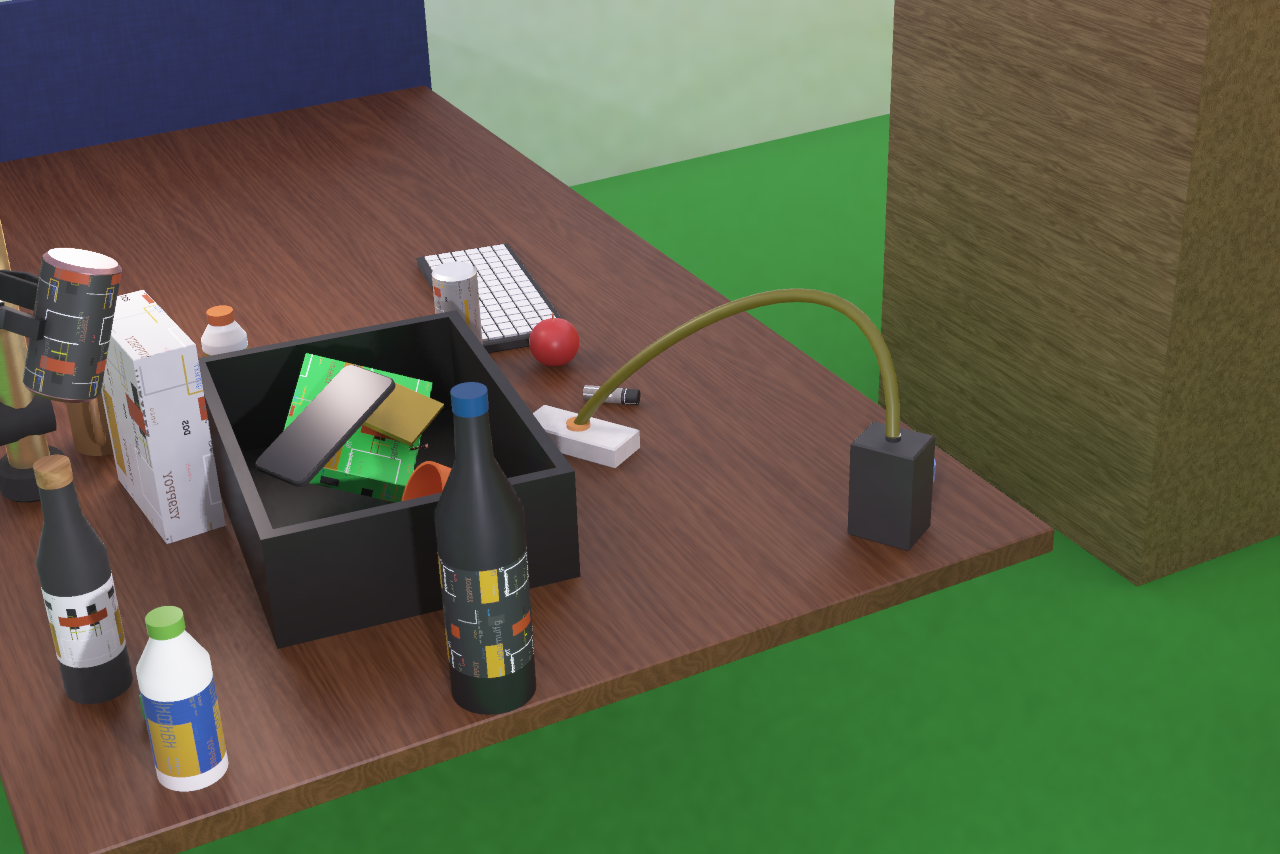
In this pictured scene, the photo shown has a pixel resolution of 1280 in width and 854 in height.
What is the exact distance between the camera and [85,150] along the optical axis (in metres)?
2.89

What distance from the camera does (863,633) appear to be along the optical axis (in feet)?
9.36

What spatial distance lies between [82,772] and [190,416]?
1.337ft

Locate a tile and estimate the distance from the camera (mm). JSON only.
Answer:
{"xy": [404, 415], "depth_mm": 1850}

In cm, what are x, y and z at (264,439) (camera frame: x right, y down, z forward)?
(-42.0, 1.4, 198.7)

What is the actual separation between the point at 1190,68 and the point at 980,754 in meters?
1.03

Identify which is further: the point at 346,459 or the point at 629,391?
the point at 629,391

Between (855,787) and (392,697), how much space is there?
1.11m

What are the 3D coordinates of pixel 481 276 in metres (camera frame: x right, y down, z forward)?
(-0.211, -0.200, 2.364)

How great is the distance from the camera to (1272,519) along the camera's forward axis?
3038 mm

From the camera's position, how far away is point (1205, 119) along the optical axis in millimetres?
2563

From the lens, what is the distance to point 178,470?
5.888 ft

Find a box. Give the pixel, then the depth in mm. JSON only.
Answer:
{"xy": [160, 420], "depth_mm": 1762}

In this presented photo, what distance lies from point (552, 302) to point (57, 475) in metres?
0.93

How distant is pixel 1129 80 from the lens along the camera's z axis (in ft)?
8.72

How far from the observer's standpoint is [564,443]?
195.4cm

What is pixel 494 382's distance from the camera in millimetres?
1862

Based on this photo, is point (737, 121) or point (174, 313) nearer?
point (174, 313)

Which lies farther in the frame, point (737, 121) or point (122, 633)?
point (737, 121)
